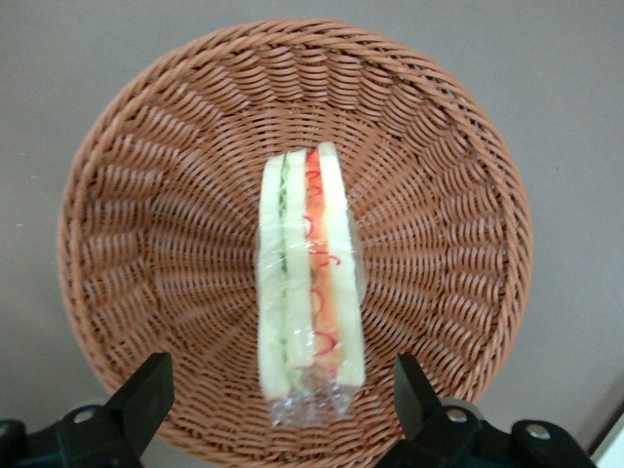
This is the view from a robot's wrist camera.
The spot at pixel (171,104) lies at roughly 9.0 inches from the camera.
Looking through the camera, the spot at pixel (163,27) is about 10.3 inches away.
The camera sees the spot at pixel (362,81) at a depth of 9.1 inches.
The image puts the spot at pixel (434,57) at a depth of 10.4 inches.
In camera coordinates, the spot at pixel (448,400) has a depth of 9.4 inches.
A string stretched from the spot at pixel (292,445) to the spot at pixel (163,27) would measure 12.0 inches.
